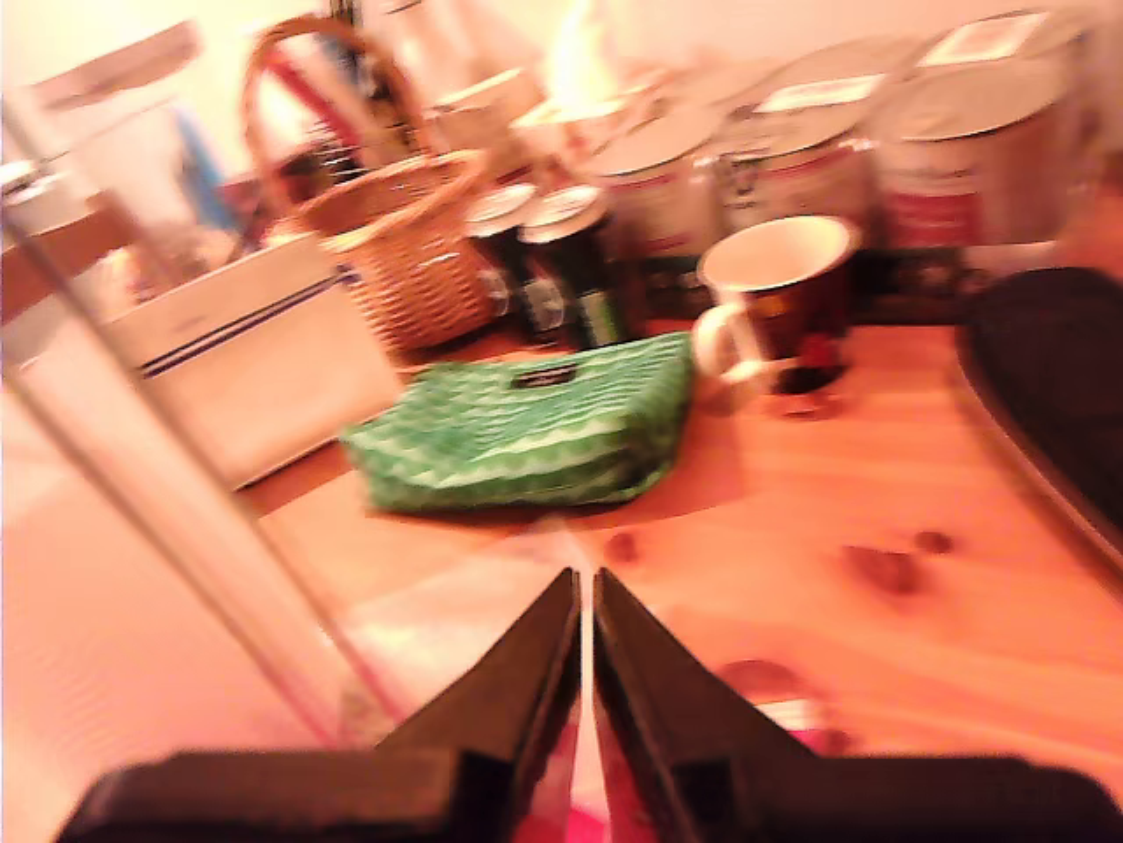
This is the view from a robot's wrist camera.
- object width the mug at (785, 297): 7.4 centimetres
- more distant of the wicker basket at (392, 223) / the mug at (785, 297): The wicker basket
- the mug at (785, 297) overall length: 10.4 centimetres
